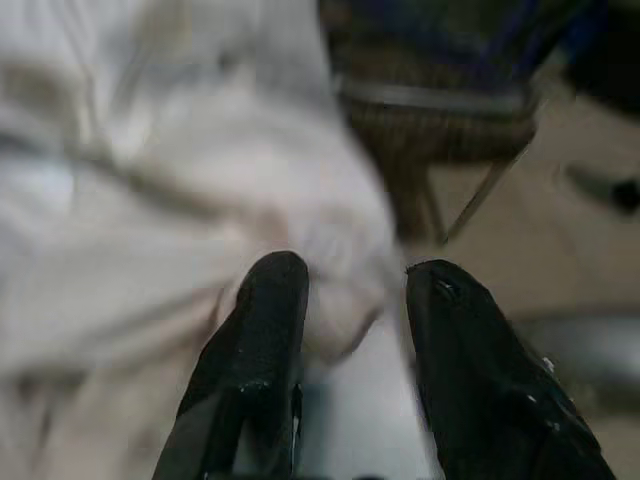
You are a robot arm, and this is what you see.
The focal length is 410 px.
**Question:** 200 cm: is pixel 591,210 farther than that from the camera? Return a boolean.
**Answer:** False

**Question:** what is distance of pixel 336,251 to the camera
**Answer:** Around 11.8 cm.

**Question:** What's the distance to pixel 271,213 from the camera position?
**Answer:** Around 12.3 cm.

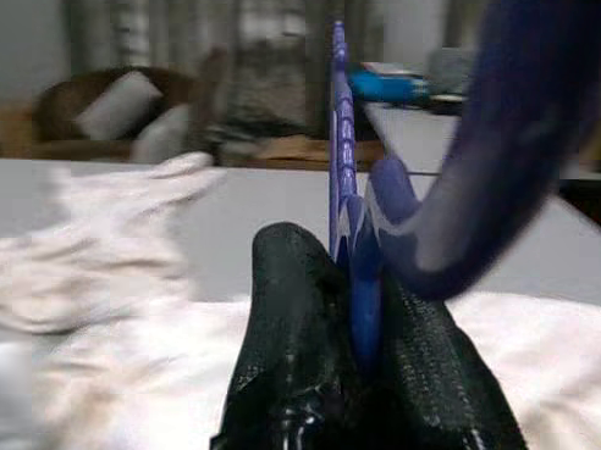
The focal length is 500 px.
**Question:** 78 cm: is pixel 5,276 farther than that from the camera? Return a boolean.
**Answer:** False

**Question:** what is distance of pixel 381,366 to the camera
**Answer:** Around 6.5 cm.

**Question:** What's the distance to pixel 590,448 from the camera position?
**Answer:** Around 29.8 cm.

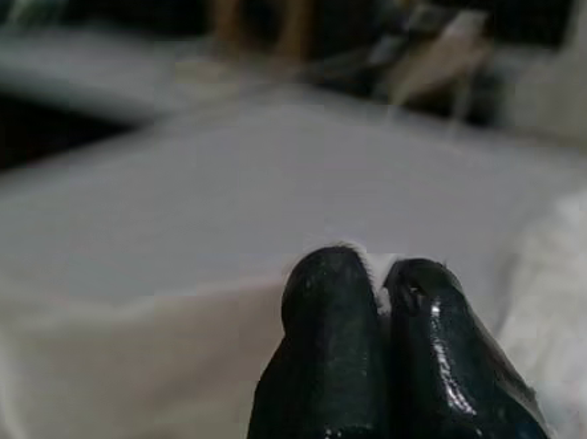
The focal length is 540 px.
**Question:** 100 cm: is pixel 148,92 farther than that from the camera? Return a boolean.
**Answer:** False

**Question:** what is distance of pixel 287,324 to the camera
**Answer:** Around 7.9 cm.

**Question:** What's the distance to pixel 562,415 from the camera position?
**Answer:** Around 23.8 cm.

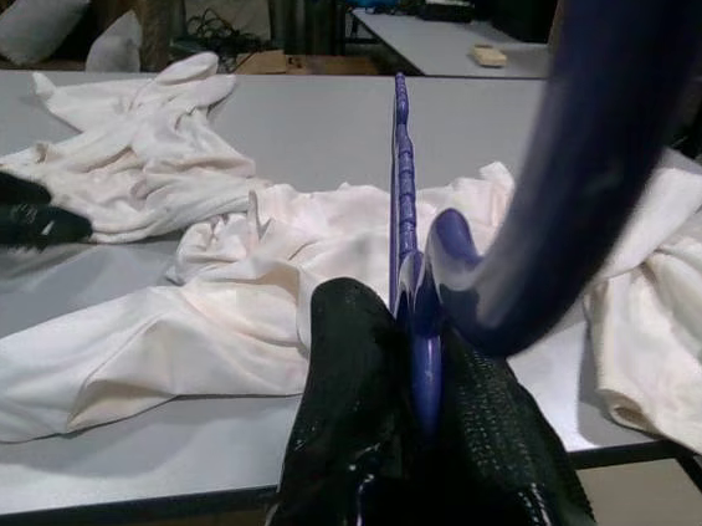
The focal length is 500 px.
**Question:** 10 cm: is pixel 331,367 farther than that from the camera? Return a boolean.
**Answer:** False

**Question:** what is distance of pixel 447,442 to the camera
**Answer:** Around 6.1 cm.

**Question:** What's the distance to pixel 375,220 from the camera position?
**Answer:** Around 38.3 cm.

